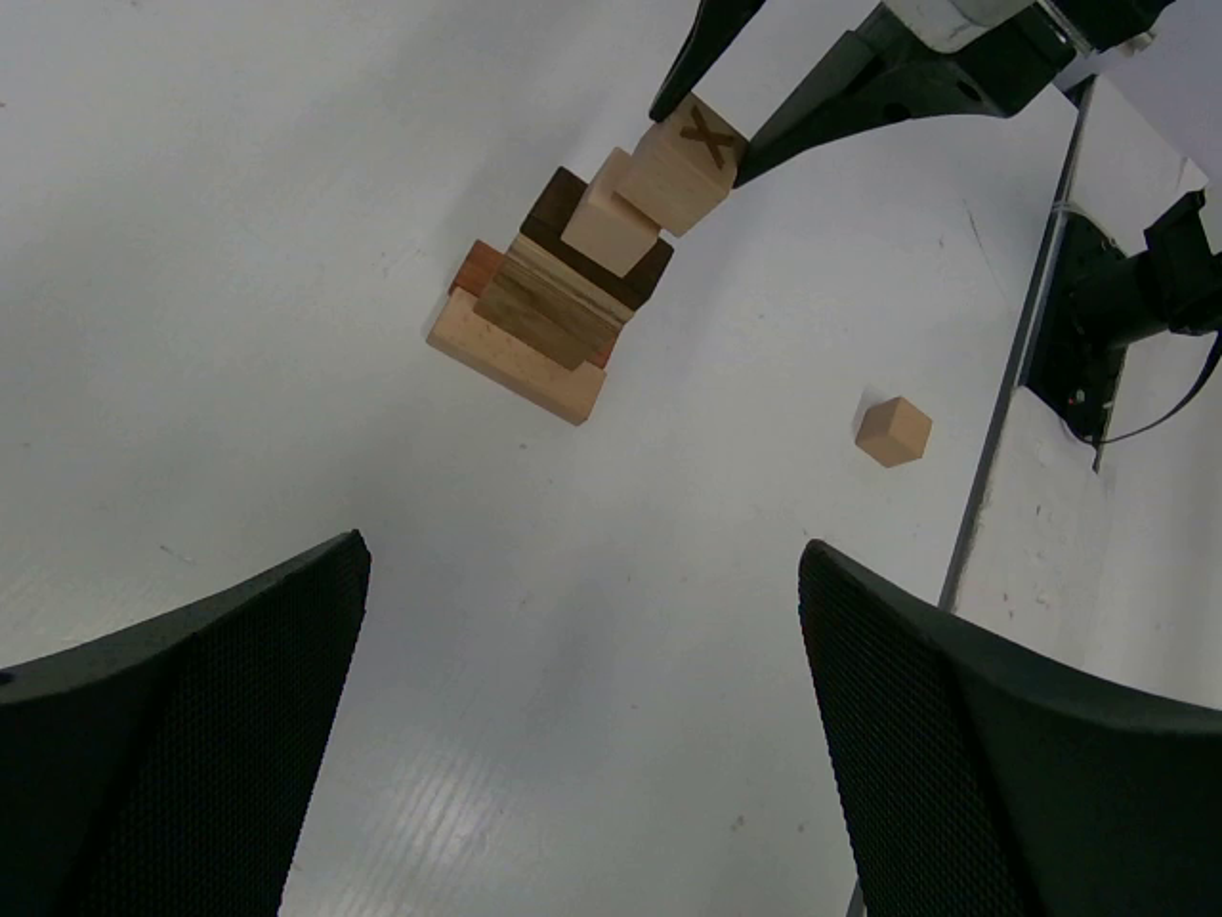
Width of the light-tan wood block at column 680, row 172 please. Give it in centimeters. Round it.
4 centimeters
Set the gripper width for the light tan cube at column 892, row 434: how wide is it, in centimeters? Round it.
4 centimeters
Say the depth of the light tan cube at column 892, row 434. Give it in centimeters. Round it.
46 centimeters
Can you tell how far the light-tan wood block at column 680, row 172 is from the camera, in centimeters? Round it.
25 centimeters
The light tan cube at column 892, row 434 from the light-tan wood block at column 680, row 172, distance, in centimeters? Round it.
27 centimeters
